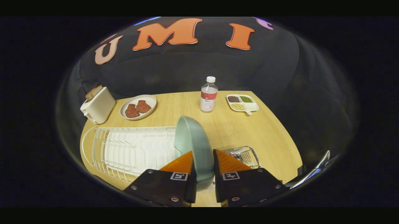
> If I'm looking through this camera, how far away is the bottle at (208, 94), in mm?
Around 377 millimetres.
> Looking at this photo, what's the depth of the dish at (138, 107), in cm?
Around 43.0 centimetres.
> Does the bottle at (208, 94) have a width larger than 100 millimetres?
No.
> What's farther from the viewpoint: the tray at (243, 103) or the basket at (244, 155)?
The tray.
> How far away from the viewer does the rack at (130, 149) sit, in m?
Around 0.280 metres.
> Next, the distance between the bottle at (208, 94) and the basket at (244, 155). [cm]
Around 27.8 centimetres.
